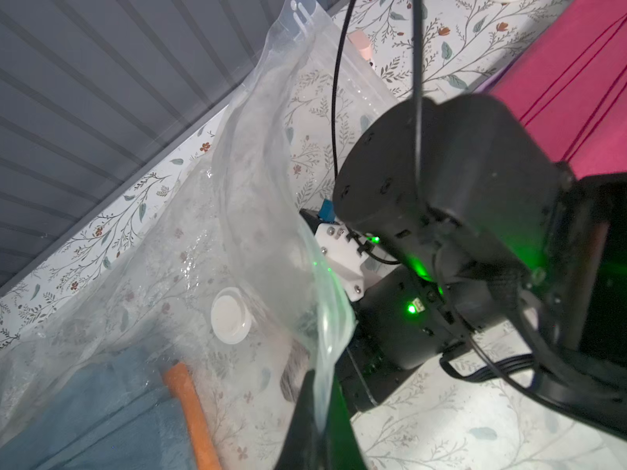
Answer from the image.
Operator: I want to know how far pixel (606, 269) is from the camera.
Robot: approx. 3.7 inches
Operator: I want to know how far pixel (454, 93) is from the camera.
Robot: approx. 13.9 inches
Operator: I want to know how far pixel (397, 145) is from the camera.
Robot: approx. 4.0 inches
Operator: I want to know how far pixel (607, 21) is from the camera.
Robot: approx. 10.7 inches
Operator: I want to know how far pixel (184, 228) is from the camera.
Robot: approx. 16.5 inches
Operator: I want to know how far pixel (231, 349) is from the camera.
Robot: approx. 13.7 inches
